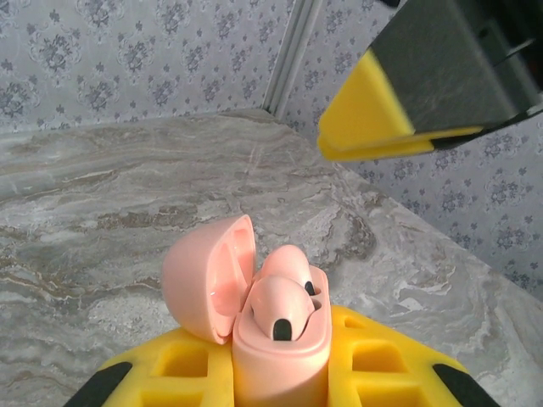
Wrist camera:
Question: What is the true 3D distance from point (103, 52) to point (93, 210)? Tell me briefly.
Answer: It comes to 26.4 centimeters.

Question: how far is the pink charging case seen at (279, 340) from point (51, 106) in real life
Tell me briefly.
Answer: It comes to 56.2 centimeters.

Question: Camera-to-point (506, 263) range? Tell me briefly.
Answer: 62.3 centimeters.

Question: Please report the distance between the lens and the pink charging case seen at (279, 340). Tell me briefly.
Answer: 6.2 centimeters.

Question: Distance of point (527, 93) relative to point (209, 356)? Tell me briefly.
Answer: 13.3 centimeters

Question: Determine whether point (51, 106) is positioned farther from the camera than point (209, 356). Answer yes or no.
Answer: Yes

Question: Is point (527, 93) less than 5 centimeters out from the lens? Answer yes or no.
Answer: No

